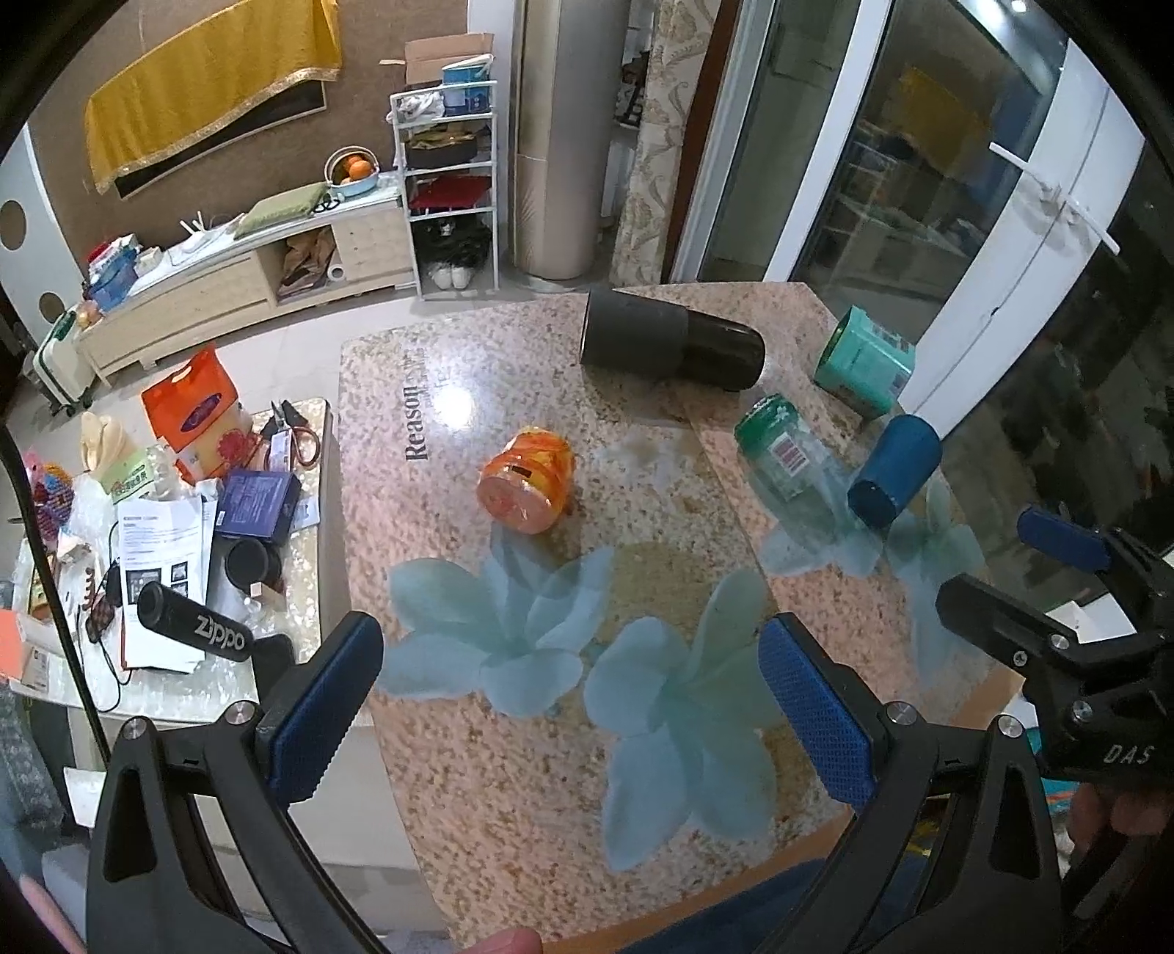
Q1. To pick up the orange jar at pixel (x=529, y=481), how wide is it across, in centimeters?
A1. 8.1 centimeters

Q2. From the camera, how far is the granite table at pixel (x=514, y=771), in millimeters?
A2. 266 millimeters

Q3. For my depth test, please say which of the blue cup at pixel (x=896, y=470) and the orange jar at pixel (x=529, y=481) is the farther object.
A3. the blue cup

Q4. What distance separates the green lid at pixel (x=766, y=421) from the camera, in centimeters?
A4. 36.1 centimeters

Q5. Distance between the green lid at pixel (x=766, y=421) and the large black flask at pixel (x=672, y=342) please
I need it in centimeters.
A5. 11.0 centimeters

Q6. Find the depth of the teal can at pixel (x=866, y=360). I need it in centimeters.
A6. 39.3 centimeters

